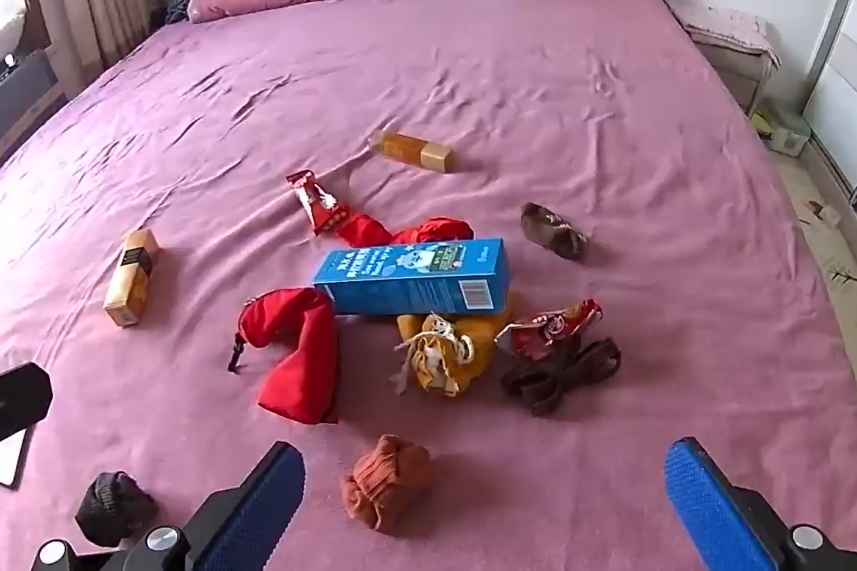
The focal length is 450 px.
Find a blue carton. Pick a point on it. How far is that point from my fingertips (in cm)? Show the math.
Where the fingertips would meet: at (487, 442), depth ≈ 12.9 cm
Blue carton: at (440, 276), depth ≈ 36.6 cm
Forward = object depth − fingertip depth = 36.6 − 12.9 = 23.7 cm
Right of the fingertips ≈ -3.7 cm
Down from the fingertips ≈ -7.0 cm
Distance = √(forward² + right² + down²) = √(23.7² + (-3.7)² + (-7.0)²) = 25.0 cm
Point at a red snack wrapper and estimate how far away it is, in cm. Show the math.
Location: (530, 338)
Opposite edges: (504, 349), (602, 314)
Apparent span = √((602 − 504)² + (349 − 314)²) = 104 px
Real span ≈ 9.3 cm
Distance = focal length × real span / apparent span = 450 × 9.3 / 104 = 40.2 cm
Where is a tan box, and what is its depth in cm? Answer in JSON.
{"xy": [125, 302], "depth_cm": 38.4}
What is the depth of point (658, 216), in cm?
54.1
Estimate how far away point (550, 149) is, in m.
0.61
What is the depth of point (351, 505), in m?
0.31
